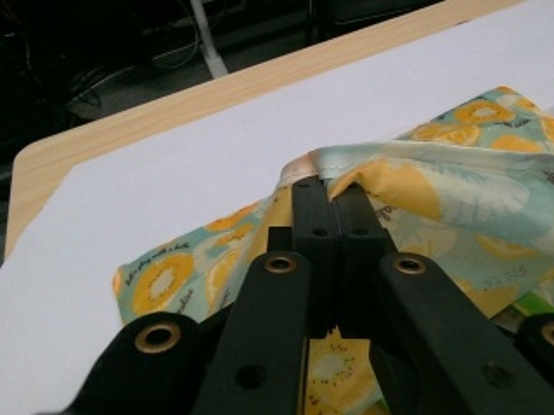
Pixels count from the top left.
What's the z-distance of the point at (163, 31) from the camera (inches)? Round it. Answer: 76 in
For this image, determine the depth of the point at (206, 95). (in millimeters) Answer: 439 mm
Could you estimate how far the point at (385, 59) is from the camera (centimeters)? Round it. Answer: 40 cm
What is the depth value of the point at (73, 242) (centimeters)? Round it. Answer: 31 cm
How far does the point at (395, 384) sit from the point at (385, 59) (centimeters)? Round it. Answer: 40 cm
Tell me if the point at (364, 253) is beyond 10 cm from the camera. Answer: no
